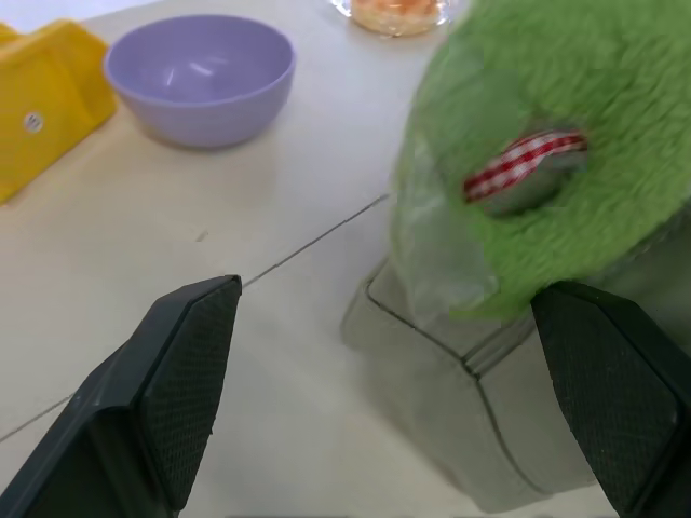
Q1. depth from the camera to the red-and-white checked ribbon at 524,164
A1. 8.2 centimeters

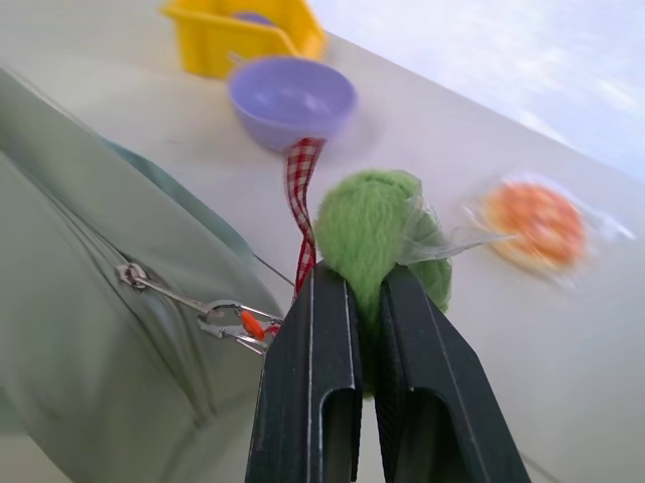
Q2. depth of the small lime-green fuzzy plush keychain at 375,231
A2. 8.0 centimeters

